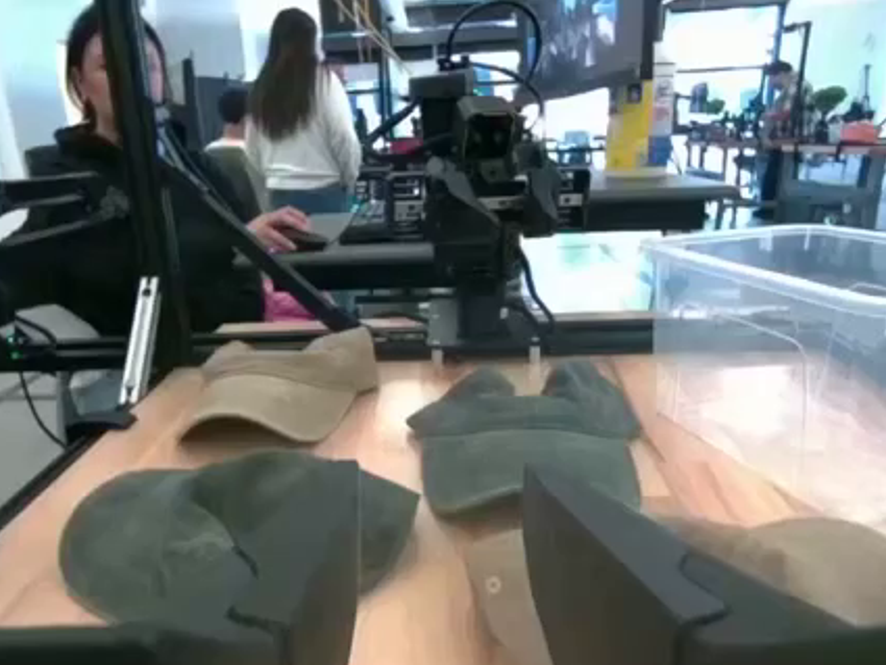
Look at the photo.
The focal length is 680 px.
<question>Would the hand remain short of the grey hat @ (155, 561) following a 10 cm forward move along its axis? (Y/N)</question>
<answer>Y</answer>
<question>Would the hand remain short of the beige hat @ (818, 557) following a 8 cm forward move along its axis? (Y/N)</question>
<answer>Y</answer>
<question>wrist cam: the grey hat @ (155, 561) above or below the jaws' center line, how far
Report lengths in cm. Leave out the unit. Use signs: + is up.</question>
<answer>-16.8</answer>
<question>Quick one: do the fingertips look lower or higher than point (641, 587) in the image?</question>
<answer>higher</answer>
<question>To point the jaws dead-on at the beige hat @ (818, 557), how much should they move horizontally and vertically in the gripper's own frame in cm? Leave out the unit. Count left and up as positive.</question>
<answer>-19.7, -14.0</answer>
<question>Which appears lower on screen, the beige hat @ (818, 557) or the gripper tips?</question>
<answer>the beige hat @ (818, 557)</answer>
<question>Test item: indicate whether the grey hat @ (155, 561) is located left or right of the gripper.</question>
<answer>left</answer>
